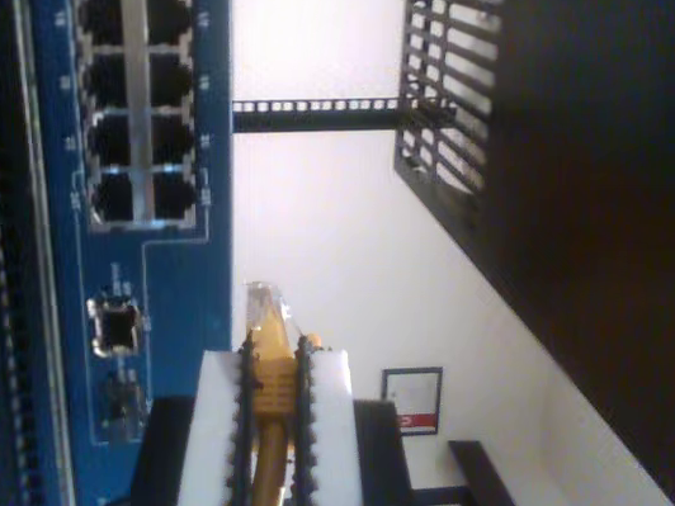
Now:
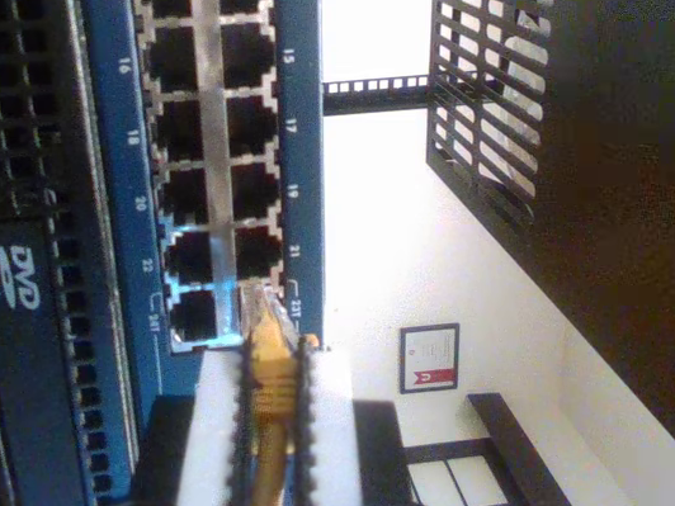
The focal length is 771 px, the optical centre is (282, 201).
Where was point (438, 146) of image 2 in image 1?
[405, 153]
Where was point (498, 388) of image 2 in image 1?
[478, 436]
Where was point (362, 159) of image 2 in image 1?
[351, 195]
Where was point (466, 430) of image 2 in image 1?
[445, 477]
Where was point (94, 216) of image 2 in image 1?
[20, 82]
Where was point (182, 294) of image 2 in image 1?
[102, 175]
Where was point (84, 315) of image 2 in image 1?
[8, 175]
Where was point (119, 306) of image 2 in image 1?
[43, 179]
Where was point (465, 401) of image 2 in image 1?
[445, 447]
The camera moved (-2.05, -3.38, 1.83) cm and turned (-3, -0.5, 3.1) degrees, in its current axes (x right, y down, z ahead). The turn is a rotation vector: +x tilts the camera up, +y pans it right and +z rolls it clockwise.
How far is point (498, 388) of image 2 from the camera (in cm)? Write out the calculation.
In image 1: (478, 436)
Lens distortion: small
Corrected for the turn = (478, 436) rotated by (3, 0.5, -3.1) degrees = (494, 382)
Parallax in y = 382 - 388 = -6 px, too small to triangulate
Depth by eye ≈ 383.2 cm
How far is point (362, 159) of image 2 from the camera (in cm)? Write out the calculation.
In image 1: (351, 195)
Lens distortion: small
Corrected for the turn = (351, 195) rotated by (3, 0.5, -3.1) degrees = (356, 151)
Parallax in y = 151 - 159 = -8 px, too small to triangulate
Depth by eye ≈ 299.5 cm
